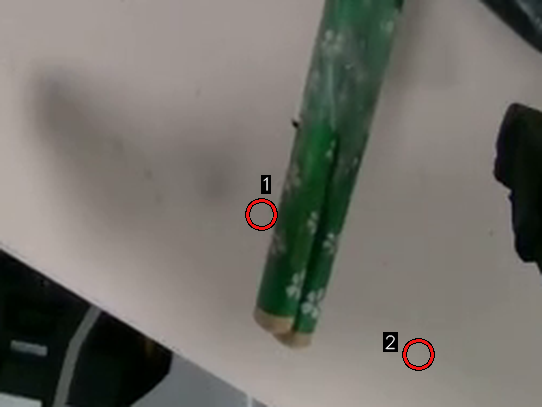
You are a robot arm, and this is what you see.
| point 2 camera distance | 18 cm |
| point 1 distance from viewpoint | 17 cm |
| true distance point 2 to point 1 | 5 cm |
